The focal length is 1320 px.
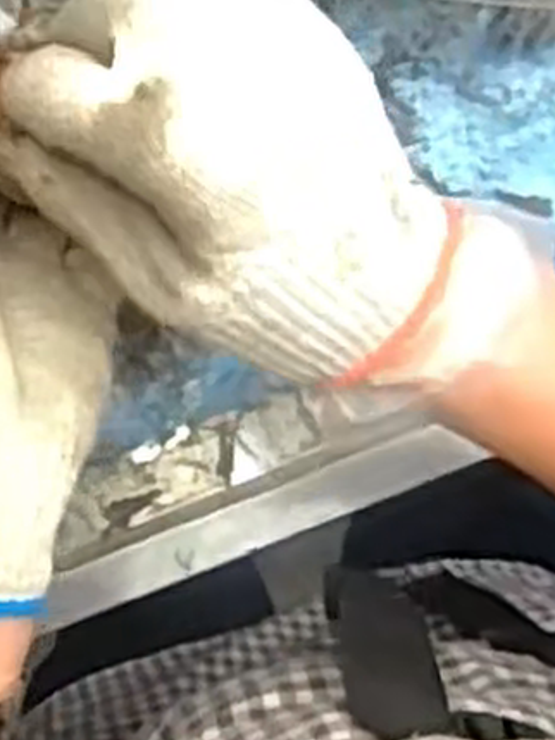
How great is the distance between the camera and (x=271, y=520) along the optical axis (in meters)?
0.534

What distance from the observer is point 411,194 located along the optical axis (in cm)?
36.3

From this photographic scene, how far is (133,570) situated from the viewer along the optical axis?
530 millimetres

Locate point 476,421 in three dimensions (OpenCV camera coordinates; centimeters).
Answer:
(5.2, 1.3, 36.3)

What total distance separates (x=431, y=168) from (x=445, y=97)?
0.102 ft

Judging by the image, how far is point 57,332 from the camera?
38.7cm

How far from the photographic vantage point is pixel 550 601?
657 millimetres

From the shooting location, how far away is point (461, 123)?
567mm

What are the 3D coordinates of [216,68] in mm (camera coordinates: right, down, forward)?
(-15, -77, 331)

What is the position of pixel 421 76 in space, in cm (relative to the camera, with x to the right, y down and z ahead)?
(6.2, -12.6, 56.4)

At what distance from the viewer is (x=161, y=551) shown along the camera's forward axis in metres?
0.533

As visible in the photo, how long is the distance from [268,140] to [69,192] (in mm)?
55

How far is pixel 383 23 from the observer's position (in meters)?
0.558

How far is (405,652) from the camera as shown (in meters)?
0.464

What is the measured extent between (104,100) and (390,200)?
0.085m
